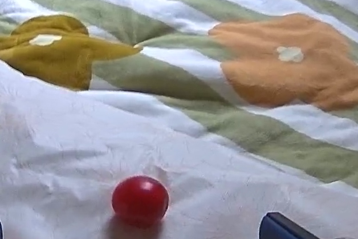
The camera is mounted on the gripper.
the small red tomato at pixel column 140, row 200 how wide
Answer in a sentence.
The width of the small red tomato at pixel column 140, row 200 is 34 millimeters.
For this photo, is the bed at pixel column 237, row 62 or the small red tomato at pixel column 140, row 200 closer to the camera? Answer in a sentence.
Of the bed at pixel column 237, row 62 and the small red tomato at pixel column 140, row 200, nearest the camera position is the small red tomato.
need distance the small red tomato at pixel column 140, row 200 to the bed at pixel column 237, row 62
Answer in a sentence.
As the crow flies, the small red tomato at pixel column 140, row 200 to the bed at pixel column 237, row 62 is 466 millimeters.
